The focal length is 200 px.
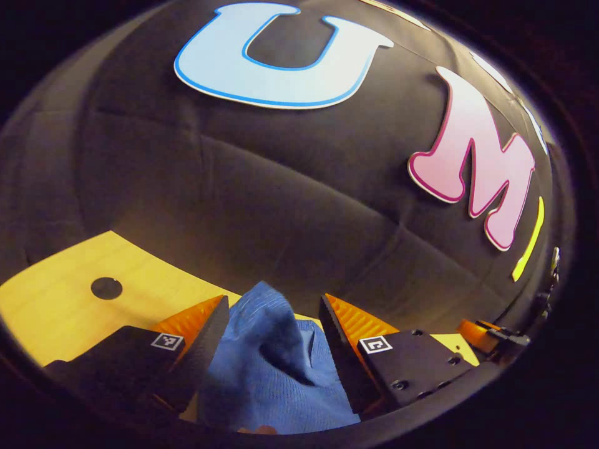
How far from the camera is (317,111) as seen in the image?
20.6cm

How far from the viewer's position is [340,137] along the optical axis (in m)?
0.222

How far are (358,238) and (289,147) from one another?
16.7 cm

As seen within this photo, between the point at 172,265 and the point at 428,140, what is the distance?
1.618ft

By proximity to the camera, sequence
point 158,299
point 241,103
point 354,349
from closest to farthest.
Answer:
1. point 354,349
2. point 241,103
3. point 158,299

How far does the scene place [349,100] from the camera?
0.652 feet

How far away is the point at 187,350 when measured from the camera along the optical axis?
2.30 inches

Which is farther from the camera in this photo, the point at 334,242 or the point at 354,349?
the point at 334,242

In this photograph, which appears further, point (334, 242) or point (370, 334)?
point (334, 242)

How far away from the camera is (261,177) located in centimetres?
24.3

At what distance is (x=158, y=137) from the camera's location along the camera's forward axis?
0.213 m

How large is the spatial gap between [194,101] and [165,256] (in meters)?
0.308

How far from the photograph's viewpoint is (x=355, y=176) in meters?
0.241

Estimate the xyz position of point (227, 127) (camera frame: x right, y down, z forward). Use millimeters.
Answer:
(-87, -141, 213)

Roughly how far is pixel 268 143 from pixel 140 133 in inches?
8.47

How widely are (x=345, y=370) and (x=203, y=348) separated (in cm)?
7.2

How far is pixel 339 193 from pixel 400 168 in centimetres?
9.5

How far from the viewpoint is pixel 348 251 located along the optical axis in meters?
0.283

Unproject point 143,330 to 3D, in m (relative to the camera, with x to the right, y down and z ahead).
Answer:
(-0.071, 0.057, 0.058)

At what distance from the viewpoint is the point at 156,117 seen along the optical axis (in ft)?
0.650

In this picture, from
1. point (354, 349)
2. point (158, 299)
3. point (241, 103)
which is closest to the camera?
point (354, 349)

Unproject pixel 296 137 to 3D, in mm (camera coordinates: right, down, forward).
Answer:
(-1, -121, 223)
